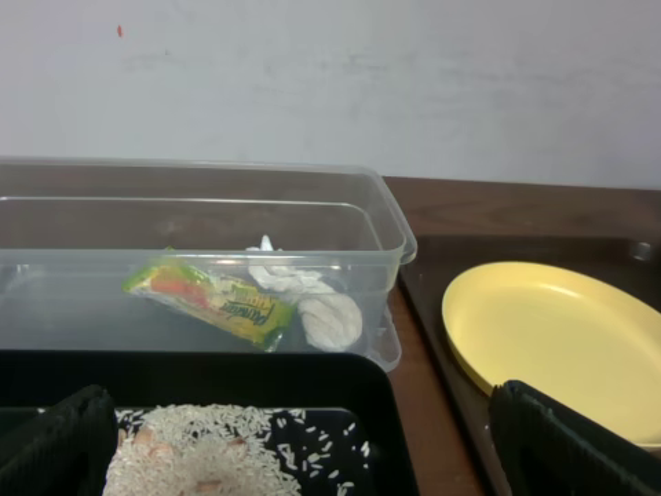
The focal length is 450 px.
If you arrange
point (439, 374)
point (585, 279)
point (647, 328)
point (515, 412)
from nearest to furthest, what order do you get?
point (515, 412) < point (439, 374) < point (647, 328) < point (585, 279)

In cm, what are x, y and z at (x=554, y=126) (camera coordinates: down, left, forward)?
(-15.9, -29.0, 60.0)

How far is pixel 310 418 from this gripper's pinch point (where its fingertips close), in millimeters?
196

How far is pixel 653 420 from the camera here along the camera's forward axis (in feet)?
0.986

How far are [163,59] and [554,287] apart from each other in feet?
1.605

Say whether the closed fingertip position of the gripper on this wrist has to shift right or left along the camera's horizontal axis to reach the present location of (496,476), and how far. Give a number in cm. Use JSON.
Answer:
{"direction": "right", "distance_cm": 10.0}

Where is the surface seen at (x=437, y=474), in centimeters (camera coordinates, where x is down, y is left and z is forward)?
(12.8, -6.0, 25.6)

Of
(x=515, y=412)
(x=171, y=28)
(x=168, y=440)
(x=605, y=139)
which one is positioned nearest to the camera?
(x=515, y=412)

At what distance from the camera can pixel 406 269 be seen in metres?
0.425

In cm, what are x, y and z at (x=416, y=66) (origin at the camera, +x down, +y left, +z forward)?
(-21.9, -10.3, 54.9)

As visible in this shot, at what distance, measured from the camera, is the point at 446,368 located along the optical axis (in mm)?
320

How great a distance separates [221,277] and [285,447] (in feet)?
0.346

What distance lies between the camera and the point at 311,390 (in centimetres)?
27.8

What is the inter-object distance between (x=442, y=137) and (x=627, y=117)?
0.781 feet

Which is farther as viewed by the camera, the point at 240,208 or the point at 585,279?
the point at 585,279

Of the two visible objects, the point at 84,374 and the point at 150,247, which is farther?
the point at 150,247

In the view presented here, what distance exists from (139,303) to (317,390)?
0.398 ft

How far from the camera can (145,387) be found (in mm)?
266

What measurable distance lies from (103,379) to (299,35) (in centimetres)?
43.0

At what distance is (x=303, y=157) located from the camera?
599 mm

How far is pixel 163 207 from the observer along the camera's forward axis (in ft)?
1.183

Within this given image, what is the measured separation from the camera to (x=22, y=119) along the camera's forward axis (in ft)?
1.786

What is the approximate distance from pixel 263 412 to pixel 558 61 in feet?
1.760

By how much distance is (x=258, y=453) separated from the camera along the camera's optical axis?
0.824 ft

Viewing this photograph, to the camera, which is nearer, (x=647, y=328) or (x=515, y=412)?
(x=515, y=412)

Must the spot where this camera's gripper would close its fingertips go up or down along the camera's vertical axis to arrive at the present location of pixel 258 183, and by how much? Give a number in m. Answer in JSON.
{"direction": "up", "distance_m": 0.086}

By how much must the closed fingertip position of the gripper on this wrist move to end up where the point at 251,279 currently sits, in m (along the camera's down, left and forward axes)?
(-0.016, 0.040, 0.169)
